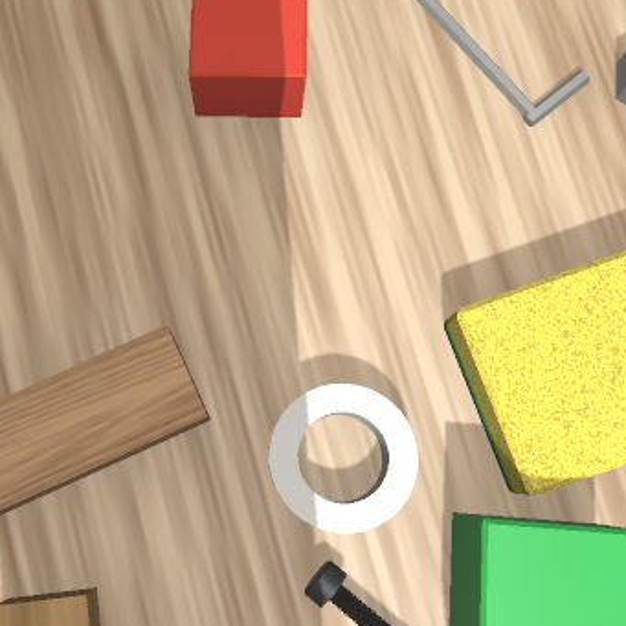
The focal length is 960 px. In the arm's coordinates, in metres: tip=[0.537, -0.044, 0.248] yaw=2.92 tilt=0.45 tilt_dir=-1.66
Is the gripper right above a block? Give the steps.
Block: at (65, 428)
Going straight down, the gripper lands at: (242, 500)
Gap right in the image ≈ -0.061 m
Gap up in the image ≈ 0.026 m
Image right, in the arm's axes = (cos(yaw), sin(yaw)) = (cos(2.92), sin(2.92)) = (-0.976, 0.220)
Image up, in the arm's axes = (-sin(yaw), cos(yaw)) = (-0.220, -0.976)
Move = gap right * image right + gap up * image up = -0.061 * (-0.976, 0.220) + 0.026 * (-0.220, -0.976) = (0.054, -0.039) m
Target = tip + move = (0.537, -0.044) + (0.054, -0.039) = (0.591, -0.083) m
Distance to move = sqrt(0.054^2 + (-0.039)^2) = 0.067 m
Lined up (within 0.02 m)? 0.067 >= 0.02, so no
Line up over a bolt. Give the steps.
Bolt: at (360, 614)
Going straight down, the gripper lands at: (242, 500)
Gap right in the image ≈ 0.042 m
Gap up in the image ≈ -0.039 m
Image right, in the arm's axes = (cos(yaw), sin(yaw)) = (cos(2.92), sin(2.92)) = (-0.976, 0.220)
Image up, in the arm's axes = (-sin(yaw), cos(yaw)) = (-0.220, -0.976)
Move = gap right * image right + gap up * image up = 0.042 * (-0.976, 0.220) + (-0.039) * (-0.220, -0.976) = (-0.032, 0.047) m
Target = tip + move = (0.537, -0.044) + (-0.032, 0.047) = (0.505, 0.003) m
Distance to move = sqrt((-0.032)^2 + 0.047^2) = 0.057 m
Lined up before the move (within 0.02 m)? 0.057 >= 0.02, so no
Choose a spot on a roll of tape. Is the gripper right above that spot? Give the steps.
Roll of tape: at (390, 443)
Going straight down, the gripper lands at: (242, 500)
Gap right in the image ≈ 0.053 m
Gap up in the image ≈ 0.020 m
Image right, in the arm's axes = (cos(yaw), sin(yaw)) = (cos(2.92), sin(2.92)) = (-0.976, 0.220)
Image up, in the arm's axes = (-sin(yaw), cos(yaw)) = (-0.220, -0.976)
Move = gap right * image right + gap up * image up = 0.053 * (-0.976, 0.220) + 0.020 * (-0.220, -0.976) = (-0.056, -0.008) m
Target = tip + move = (0.537, -0.044) + (-0.056, -0.008) = (0.481, -0.052) m
Distance to move = sqrt((-0.056)^2 + (-0.008)^2) = 0.057 m
Lined up (within 0.02 m)? 0.057 >= 0.02, so no
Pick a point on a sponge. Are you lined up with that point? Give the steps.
Sponge: at (623, 357)
Going straight down, the gripper lands at: (242, 500)
Gap right in the image ≈ 0.133 m
Gap up in the image ≈ 0.048 m
Image right, in the arm's axes = (cos(yaw), sin(yaw)) = (cos(2.92), sin(2.92)) = (-0.976, 0.220)
Image up, in the arm's axes = (-sin(yaw), cos(yaw)) = (-0.220, -0.976)
Move = gap right * image right + gap up * image up = 0.133 * (-0.976, 0.220) + 0.048 * (-0.220, -0.976) = (-0.140, -0.018) m
Target = tip + move = (0.537, -0.044) + (-0.140, -0.018) = (0.397, -0.062) m
Distance to move = sqrt((-0.140)^2 + (-0.018)^2) = 0.141 m
Lined up (within 0.02 m)? 0.141 >= 0.02, so no
